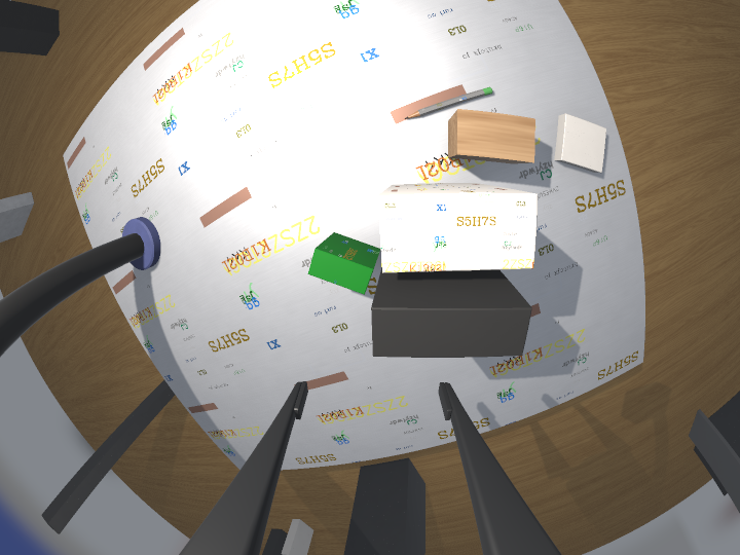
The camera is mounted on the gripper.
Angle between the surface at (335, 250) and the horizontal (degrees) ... 89
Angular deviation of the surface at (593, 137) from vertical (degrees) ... 90
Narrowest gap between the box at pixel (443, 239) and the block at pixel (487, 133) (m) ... 0.028
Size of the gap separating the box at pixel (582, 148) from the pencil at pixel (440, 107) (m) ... 0.093
